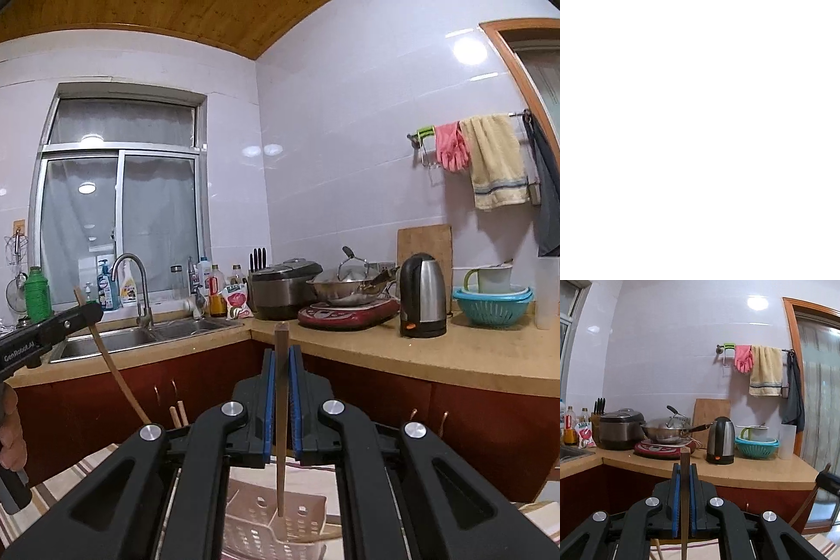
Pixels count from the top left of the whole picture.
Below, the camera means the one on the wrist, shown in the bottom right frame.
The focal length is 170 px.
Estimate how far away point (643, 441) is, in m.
1.00
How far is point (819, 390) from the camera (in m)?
1.17
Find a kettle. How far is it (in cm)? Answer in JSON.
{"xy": [721, 441], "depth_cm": 80.4}
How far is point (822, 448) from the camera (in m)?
1.19
